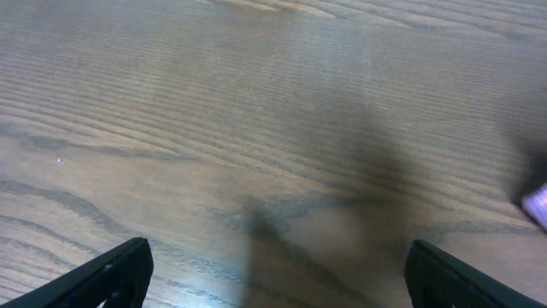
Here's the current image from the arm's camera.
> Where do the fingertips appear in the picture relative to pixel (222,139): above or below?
below
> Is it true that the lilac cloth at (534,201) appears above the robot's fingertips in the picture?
yes
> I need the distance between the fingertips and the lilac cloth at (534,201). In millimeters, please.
189 mm
